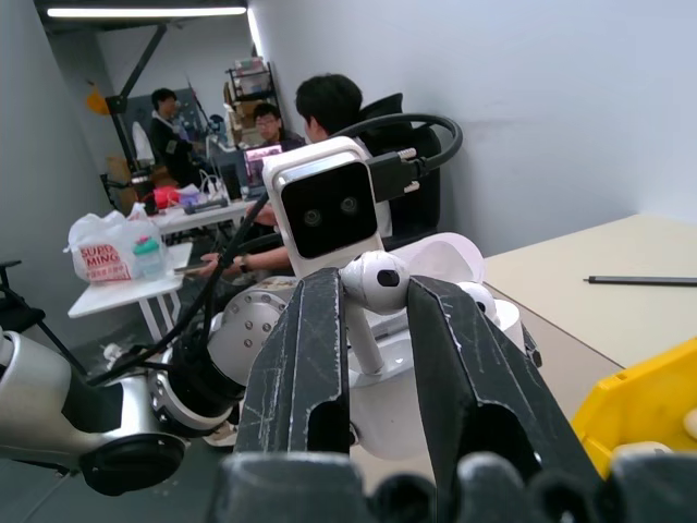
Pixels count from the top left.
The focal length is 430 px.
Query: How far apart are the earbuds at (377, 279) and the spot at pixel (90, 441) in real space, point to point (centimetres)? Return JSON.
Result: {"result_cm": 27.0}
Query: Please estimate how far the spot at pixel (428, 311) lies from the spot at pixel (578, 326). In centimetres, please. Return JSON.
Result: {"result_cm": 52.1}
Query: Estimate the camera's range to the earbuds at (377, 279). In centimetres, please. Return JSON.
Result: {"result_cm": 9.6}
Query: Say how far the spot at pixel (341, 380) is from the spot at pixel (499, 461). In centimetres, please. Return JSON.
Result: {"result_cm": 2.2}
